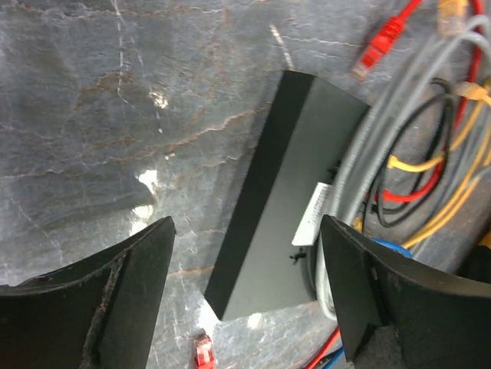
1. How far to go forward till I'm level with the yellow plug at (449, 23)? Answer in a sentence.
Depth-wise, along the approach, the yellow plug at (449, 23) lies in front of the fingers by 11.4 centimetres.
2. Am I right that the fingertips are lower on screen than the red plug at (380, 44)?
Yes.
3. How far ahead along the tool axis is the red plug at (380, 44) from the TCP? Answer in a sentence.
Along where the gripper points, the separation between its tips and the red plug at (380, 44) is 11.2 centimetres.
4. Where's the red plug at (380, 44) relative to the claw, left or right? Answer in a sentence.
The lateral correction needed for the red plug at (380, 44) is to the right.
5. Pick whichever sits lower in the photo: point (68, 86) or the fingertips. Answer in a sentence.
The fingertips are lower in the photo.
